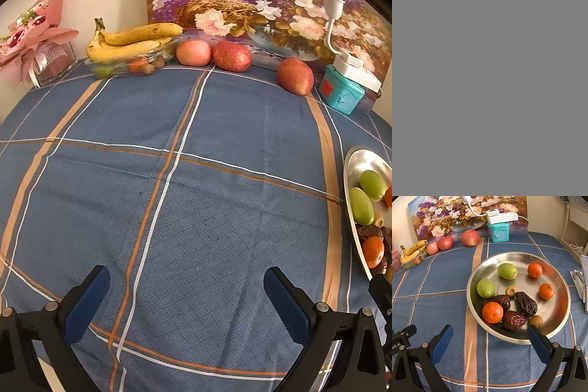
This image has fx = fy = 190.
sensor-to-blue checked tablecloth near (182, 180) distance - 19.7 cm
camera range to pixel (185, 77) - 29.2 cm
pixel (212, 241) or pixel (237, 168) nearer camera - Pixel (212, 241)
pixel (234, 269) z distance from camera - 15.8 cm
3D dist pixel (212, 241) to the blue checked tablecloth near (182, 180) - 7.2 cm
pixel (204, 321) camera distance - 13.6 cm
pixel (147, 365) depth estimate - 11.3 cm
